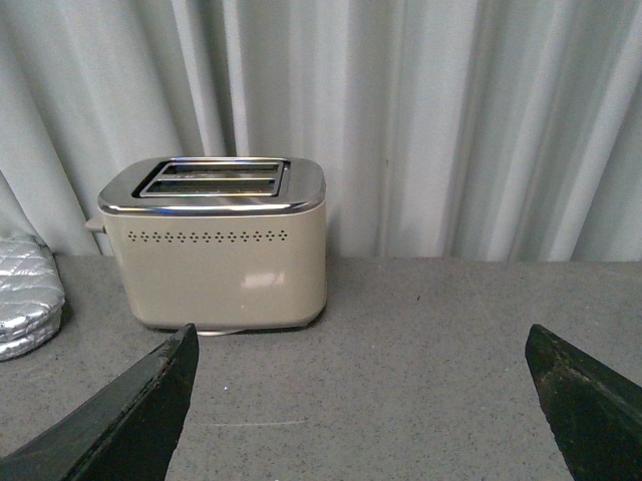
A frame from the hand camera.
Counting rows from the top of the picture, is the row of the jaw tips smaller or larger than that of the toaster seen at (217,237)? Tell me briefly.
The row number is larger for the jaw tips.
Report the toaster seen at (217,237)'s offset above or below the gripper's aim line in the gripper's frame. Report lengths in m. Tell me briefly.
Move 0.133 meters down.
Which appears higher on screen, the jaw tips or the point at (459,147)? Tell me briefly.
The point at (459,147) is higher in the shot.
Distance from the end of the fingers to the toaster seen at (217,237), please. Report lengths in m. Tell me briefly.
I estimate 0.341 meters.
